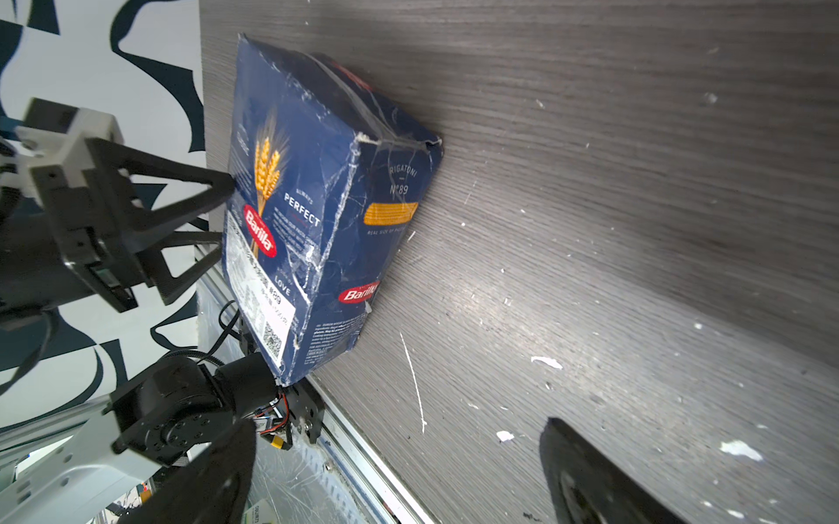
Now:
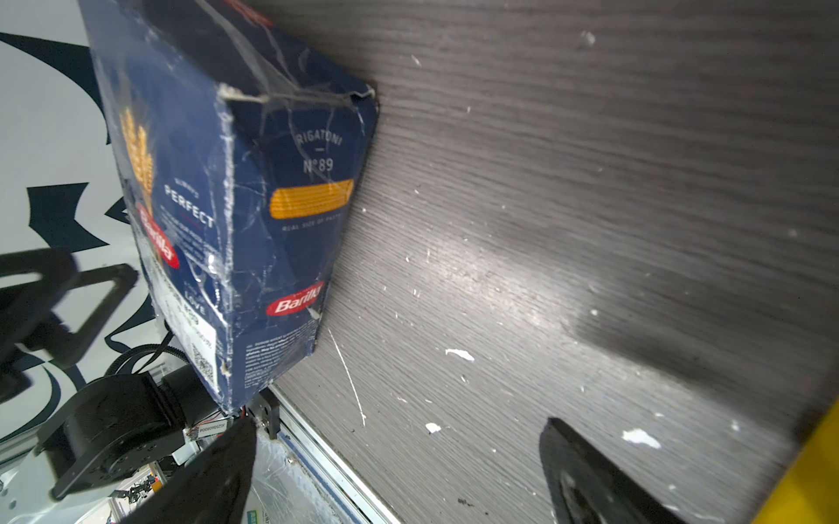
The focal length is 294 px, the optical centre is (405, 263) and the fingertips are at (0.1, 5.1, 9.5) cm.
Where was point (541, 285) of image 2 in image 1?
[644, 300]
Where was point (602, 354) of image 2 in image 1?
[703, 365]
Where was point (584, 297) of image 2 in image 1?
[688, 311]
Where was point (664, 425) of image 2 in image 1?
[767, 437]
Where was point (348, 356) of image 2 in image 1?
[417, 360]
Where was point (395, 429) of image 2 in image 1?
[460, 436]
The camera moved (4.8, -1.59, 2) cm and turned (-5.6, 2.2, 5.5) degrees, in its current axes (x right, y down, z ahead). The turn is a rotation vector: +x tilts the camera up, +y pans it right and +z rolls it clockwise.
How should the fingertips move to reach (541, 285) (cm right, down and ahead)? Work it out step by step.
In image 1: (644, 300)
Lens distortion: small
Without the rotation = (644, 300) rotated by (5.6, -2.2, -5.5) degrees = (626, 249)
Parallax in x = 626 - 541 = 85 px
Pixels from centre = 626 - 405 = 221 px
Depth = (focal length * move right - pixels from centre * move ahead) / parallax = (294 * 4.8 - 221 * 2) / 85 = (1411.2 - 442) / 85 = 969.2 / 85 = 11.4 cm
Right of the camera = (x - centre x) * depth / focal length = (541 - 405) * 11.4 / 294 = 5.3 cm
Down from the camera = (y - centre y) * depth / focal length = (285 - 263) * 11.4 / 294 = 0.9 cm
From the fingertips = (right, down, depth) - fingertips = (5.3, 0.9, 11.4) - (0.1, 5.1, 9.5) = (5.2, -4.2, 1.9) cm
Between the fingers? no
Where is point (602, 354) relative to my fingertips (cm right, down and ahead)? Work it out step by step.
In image 1: (703, 365)
Lens distortion: small
Without the rotation = (703, 365) rotated by (5.6, -2.2, -5.5) degrees = (681, 304)
Parallax in x = 681 - 602 = 79 px
Pixels from centre = 681 - 405 = 276 px
Depth = (focal length * move right - pixels from centre * move ahead) / parallax = (294 * 4.8 - 276 * 2) / 79 = (1411.2 - 552) / 79 = 859.2 / 79 = 10.9 cm
Right of the camera: about 7.3 cm
Down from the camera: about 3.1 cm
From the fingertips = (right, down, depth) - fingertips = (7.3, 3.1, 10.9) - (0.1, 5.1, 9.5) = (7.2, -2.0, 1.4) cm
Between the fingers? no
